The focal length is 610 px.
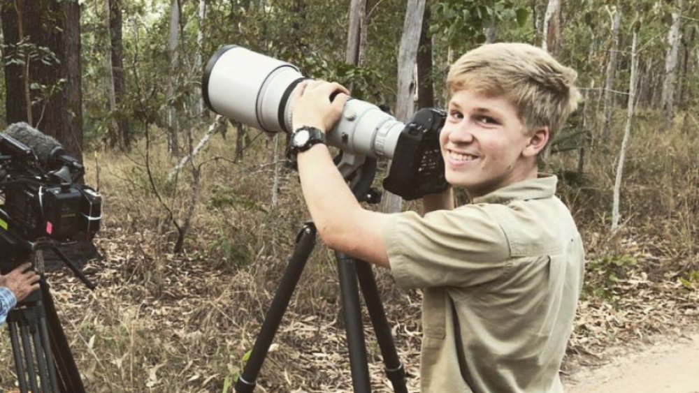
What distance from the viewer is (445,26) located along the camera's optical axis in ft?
11.8

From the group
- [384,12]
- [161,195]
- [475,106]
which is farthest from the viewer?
[384,12]

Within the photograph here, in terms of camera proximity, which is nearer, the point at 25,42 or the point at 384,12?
the point at 25,42

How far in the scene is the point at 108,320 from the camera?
141 inches

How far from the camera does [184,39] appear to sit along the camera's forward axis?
5.08 m

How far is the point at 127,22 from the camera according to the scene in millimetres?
15914

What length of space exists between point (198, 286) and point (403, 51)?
220 centimetres

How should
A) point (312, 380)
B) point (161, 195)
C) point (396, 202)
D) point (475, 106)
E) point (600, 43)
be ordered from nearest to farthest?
point (475, 106) < point (312, 380) < point (396, 202) < point (161, 195) < point (600, 43)

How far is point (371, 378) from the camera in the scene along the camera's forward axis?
134 inches

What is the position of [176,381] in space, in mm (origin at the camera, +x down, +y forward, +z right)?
(921, 3035, -860)

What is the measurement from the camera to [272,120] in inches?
70.9

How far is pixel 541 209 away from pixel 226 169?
261 inches

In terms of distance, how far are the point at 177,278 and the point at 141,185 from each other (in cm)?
217

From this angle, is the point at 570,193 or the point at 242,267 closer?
the point at 242,267

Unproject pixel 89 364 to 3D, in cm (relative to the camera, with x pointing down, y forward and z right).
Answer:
(85, 308, -131)

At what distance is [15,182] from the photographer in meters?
1.79

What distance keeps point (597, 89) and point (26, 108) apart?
5.02 m

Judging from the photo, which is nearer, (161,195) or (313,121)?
(313,121)

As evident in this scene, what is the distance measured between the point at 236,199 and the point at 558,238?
4192 mm

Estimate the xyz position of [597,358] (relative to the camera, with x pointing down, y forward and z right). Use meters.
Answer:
(1.04, 3.93, 1.60)

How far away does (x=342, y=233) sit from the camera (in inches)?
52.4

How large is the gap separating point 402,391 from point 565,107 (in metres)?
1.23

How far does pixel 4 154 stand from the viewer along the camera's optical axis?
1.83m
